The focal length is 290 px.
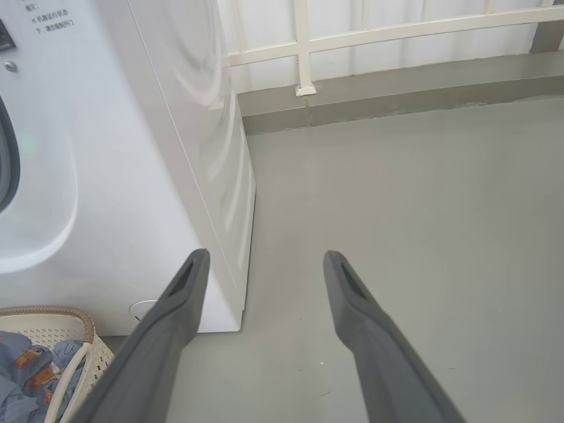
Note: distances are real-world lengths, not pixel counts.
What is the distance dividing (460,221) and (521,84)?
25.52 inches

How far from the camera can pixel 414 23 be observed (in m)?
0.912

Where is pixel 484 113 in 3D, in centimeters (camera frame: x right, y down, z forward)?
(61.1, -29.6, 92.3)

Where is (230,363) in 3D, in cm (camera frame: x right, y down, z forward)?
(-7.9, 23.2, 43.9)

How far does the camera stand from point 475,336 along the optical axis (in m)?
0.434

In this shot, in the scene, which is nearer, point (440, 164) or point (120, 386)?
point (120, 386)

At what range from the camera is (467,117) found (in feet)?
3.006

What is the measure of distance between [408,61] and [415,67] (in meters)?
0.034

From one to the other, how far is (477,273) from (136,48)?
1.891ft

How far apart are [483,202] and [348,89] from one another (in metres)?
0.585

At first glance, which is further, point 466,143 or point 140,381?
point 466,143

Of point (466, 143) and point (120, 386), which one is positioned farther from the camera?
point (466, 143)

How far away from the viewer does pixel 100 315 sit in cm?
41.7

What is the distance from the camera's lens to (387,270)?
0.537m

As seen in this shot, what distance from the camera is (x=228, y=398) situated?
40.3 centimetres

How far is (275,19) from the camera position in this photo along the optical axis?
2.972 ft

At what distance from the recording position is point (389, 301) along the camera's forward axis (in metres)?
0.491
